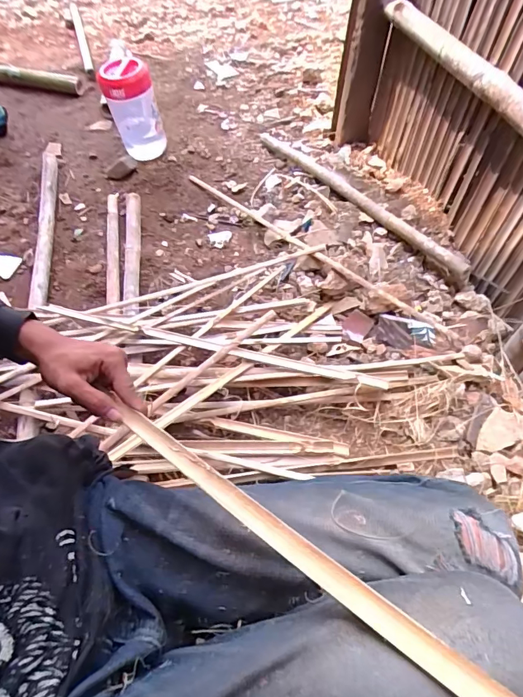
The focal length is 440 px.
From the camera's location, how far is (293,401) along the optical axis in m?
0.92

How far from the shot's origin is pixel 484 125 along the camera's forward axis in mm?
987

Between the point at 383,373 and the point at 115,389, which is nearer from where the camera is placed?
the point at 115,389

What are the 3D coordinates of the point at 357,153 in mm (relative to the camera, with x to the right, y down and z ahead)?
(318, -649, 1455)

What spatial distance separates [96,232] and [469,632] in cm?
129.7

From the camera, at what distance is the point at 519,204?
0.94m

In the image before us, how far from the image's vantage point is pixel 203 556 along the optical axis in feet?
1.35

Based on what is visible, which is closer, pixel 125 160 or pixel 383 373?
pixel 383 373

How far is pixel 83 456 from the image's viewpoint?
0.52m

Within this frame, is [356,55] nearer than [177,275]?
No

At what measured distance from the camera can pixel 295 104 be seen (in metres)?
1.77

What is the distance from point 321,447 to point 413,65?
1033 mm

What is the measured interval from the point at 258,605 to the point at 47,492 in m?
0.24

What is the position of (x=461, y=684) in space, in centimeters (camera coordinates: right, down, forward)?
(12.4, 20.9, 27.2)

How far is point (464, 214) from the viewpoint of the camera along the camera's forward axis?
111.2 cm

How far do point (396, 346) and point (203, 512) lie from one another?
711 mm

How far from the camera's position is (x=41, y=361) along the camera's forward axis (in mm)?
479

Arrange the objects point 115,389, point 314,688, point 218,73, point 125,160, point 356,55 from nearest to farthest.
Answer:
1. point 314,688
2. point 115,389
3. point 356,55
4. point 125,160
5. point 218,73

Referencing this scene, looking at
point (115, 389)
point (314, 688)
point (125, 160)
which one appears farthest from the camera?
point (125, 160)

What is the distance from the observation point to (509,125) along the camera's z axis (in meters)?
0.91

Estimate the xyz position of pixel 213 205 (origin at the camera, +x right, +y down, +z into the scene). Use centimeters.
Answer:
(-14.9, -44.8, 137.0)

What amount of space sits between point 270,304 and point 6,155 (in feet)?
3.82

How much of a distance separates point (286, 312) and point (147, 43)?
200.0 centimetres
